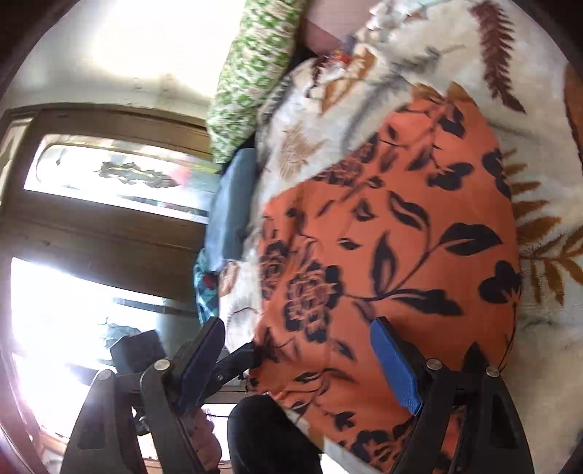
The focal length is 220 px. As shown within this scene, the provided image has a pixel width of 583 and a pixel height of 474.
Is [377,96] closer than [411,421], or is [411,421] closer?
[411,421]

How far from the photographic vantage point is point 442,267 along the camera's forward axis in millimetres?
95

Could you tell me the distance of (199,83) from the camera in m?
0.821

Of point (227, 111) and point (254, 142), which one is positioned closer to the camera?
point (227, 111)

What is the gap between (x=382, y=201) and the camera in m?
0.135

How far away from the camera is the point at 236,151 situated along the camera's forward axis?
2.065 feet

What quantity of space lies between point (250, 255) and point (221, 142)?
407mm

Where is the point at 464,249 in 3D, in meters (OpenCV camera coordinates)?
(0.084, -0.003, 0.088)

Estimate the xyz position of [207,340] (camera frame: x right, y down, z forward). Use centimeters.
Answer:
(-3.8, 3.7, 8.8)

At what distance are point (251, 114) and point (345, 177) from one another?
0.527 meters

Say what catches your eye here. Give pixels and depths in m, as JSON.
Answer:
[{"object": "garment", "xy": [400, 237], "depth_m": 0.118}]

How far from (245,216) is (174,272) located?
721 millimetres

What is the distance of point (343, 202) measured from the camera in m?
0.169

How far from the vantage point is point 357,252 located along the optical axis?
0.476ft

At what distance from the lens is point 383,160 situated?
0.142m

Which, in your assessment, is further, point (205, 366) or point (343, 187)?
point (343, 187)

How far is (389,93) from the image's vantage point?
0.199m

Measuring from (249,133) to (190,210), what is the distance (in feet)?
2.157
